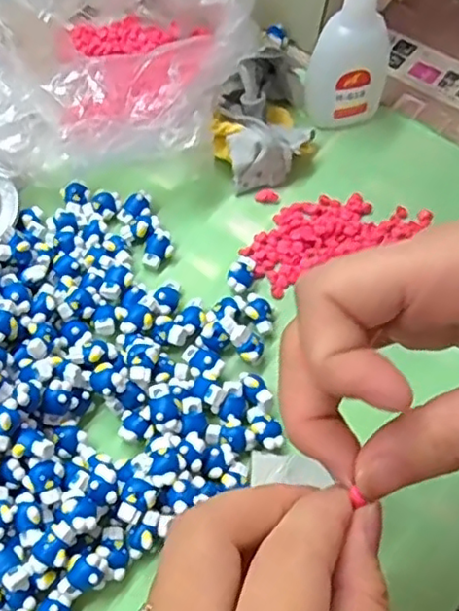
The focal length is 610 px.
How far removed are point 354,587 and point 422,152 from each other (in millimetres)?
286

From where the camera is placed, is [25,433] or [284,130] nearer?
[25,433]

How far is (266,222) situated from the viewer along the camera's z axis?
13.88 inches

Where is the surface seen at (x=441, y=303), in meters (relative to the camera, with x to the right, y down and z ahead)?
(0.052, 0.000, 0.161)

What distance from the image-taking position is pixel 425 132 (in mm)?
387

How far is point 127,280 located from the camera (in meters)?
0.312

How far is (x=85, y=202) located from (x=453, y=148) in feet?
0.709

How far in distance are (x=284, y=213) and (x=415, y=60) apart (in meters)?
0.152

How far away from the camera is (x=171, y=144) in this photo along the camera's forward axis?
0.331 meters

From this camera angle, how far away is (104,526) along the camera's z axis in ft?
0.848

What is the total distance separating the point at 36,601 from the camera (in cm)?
23.7

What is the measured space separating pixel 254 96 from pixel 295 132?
0.032 metres

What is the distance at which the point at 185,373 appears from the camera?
11.65 inches

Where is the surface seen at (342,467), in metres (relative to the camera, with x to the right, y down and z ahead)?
(0.032, 0.047, 0.177)

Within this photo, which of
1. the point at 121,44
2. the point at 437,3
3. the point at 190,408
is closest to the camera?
the point at 190,408

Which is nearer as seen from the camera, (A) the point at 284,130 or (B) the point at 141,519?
(B) the point at 141,519

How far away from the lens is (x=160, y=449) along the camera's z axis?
0.858 ft

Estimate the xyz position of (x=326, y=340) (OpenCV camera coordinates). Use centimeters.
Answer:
(2.5, 1.0, 16.3)

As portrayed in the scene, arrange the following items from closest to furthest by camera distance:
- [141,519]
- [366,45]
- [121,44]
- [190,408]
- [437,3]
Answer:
[141,519], [190,408], [366,45], [121,44], [437,3]

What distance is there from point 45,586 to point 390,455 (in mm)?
154

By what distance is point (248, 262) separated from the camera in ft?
1.096

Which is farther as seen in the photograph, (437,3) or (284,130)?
(437,3)

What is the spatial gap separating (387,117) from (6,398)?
0.922 ft
